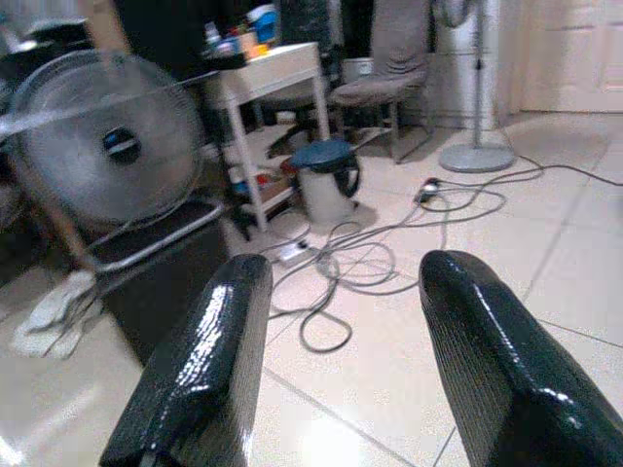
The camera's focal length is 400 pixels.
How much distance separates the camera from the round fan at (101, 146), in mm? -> 957
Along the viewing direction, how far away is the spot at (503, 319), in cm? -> 6.8
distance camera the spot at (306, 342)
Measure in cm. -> 111.0
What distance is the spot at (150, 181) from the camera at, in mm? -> 1057
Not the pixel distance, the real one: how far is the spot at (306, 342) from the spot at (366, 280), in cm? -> 30.6
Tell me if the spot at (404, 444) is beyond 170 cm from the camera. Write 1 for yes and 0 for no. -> 0
